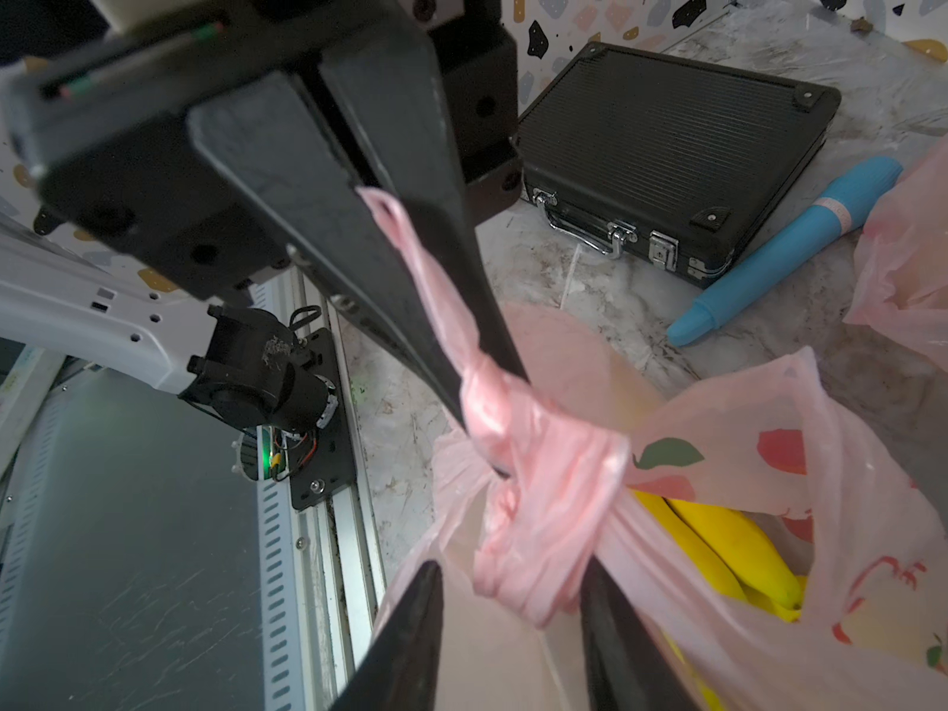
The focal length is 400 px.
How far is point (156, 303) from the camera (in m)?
0.301
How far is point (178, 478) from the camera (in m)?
0.478
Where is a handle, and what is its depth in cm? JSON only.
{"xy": [547, 201], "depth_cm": 45.1}
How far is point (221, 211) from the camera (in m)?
0.088
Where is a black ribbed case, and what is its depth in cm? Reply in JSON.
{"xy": [665, 149], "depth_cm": 39.5}
